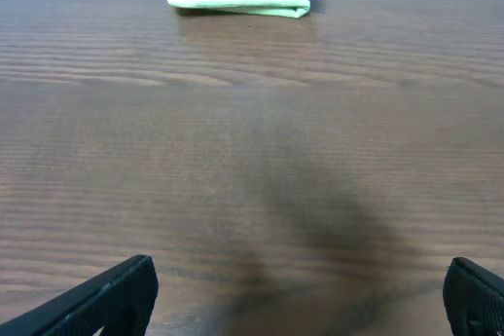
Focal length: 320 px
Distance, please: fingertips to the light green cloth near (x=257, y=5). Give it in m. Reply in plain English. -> Distance is 0.334 m.
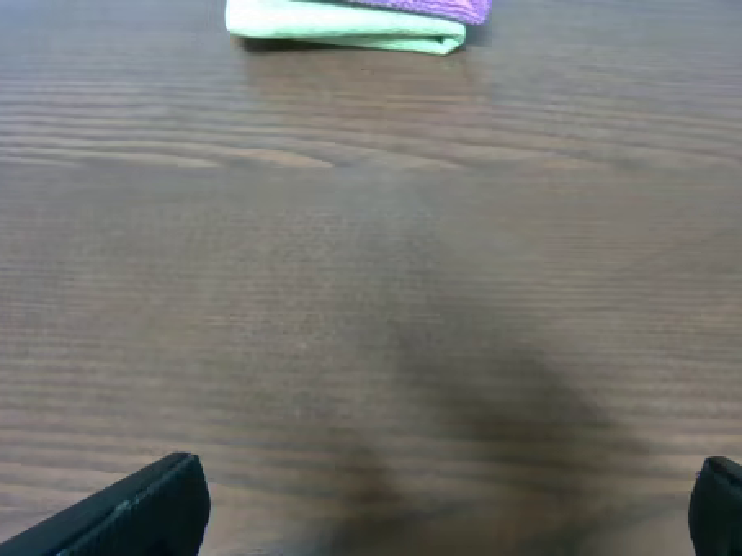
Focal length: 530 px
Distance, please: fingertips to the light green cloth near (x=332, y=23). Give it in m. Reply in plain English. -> Distance is 0.335 m.
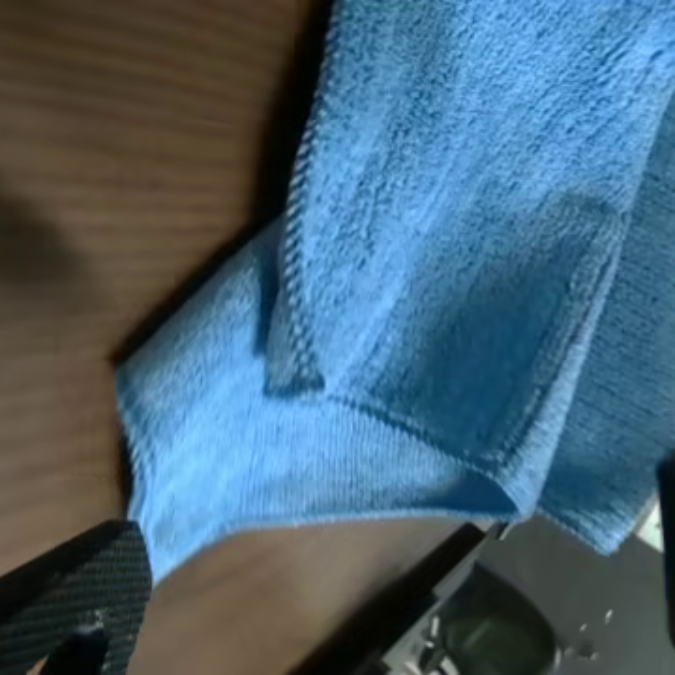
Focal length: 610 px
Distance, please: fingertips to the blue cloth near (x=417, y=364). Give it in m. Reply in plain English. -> Distance is 0.101 m.
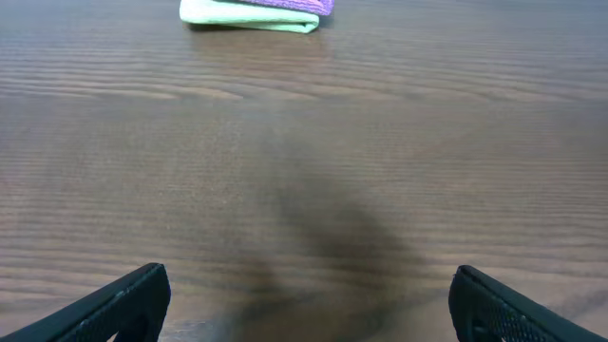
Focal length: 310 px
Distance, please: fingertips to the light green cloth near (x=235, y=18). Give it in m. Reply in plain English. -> Distance is 0.337 m.
